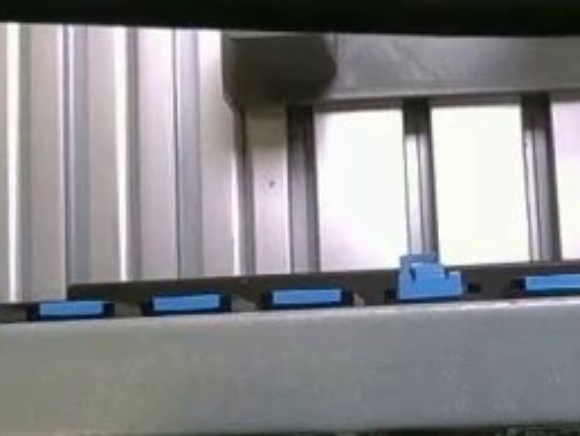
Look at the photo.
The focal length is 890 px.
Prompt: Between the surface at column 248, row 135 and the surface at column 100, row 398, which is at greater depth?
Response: The surface at column 248, row 135 sits farther back.

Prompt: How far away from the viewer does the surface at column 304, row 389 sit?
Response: Roughly 12.0 cm.

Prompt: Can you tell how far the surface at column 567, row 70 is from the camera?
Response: Close to 29.1 cm.

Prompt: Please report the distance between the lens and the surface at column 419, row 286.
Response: Roughly 15.0 cm from the viewpoint.

